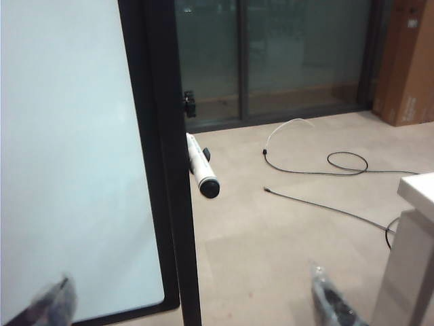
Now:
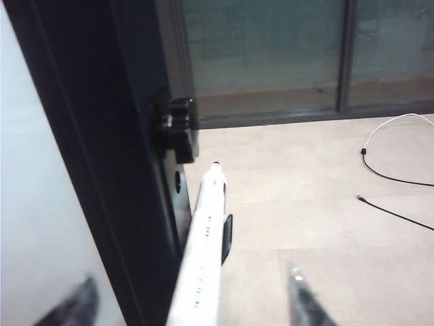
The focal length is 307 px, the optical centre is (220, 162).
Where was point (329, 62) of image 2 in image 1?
[229, 78]
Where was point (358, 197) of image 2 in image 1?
[264, 189]
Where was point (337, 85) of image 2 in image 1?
[238, 97]
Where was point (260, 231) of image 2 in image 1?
hidden
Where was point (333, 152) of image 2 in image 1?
[241, 154]
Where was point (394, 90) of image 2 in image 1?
[283, 100]
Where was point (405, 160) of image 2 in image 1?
[296, 156]
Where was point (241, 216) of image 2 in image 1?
hidden
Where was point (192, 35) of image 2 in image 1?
hidden
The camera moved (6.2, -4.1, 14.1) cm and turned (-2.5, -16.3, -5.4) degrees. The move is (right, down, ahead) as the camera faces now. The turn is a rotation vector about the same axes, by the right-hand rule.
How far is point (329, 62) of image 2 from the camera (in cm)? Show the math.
Match in image 1: (229, 78)
Lens distortion: small
Corrected for the turn = (229, 78) rotated by (2.5, 16.3, 5.4) degrees = (330, 64)
Shift in y = 64 - 62 = 2 px, too small to triangulate
Depth ~ 203.7 cm
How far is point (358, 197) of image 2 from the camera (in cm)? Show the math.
Match in image 1: (264, 189)
Lens distortion: small
Corrected for the turn = (264, 189) rotated by (2.5, 16.3, 5.4) degrees = (357, 186)
Shift in y = 186 - 197 = -11 px
Pixels from centre = 186 - 162 = 24 px
Depth = (focal length * move down - pixels from centre * move ahead) / shift = (307 * (-4.1) - 24 * 14.1) / (-11) = (-1258.7 - 338.4) / (-11) = -1597.1 / (-11) = 145.2 cm
